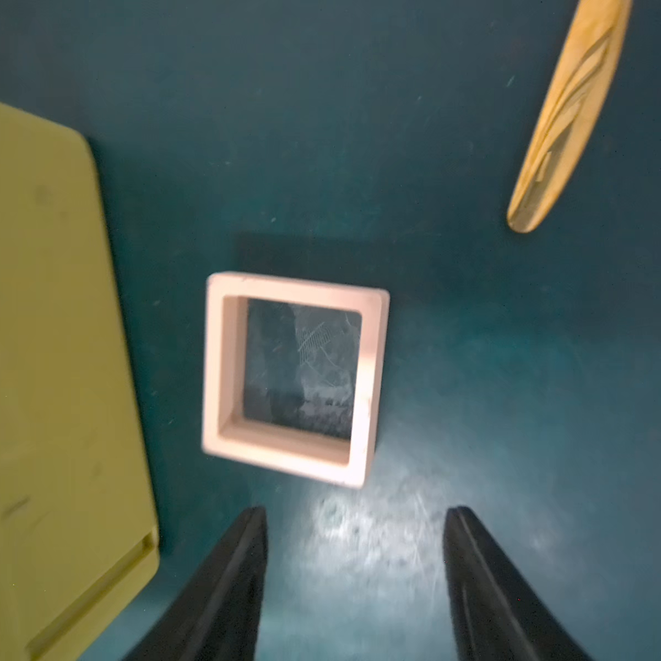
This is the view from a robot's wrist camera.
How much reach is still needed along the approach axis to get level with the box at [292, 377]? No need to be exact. 3 in
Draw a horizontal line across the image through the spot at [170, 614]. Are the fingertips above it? yes
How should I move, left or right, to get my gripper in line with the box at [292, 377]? left
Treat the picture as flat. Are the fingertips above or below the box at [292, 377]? below
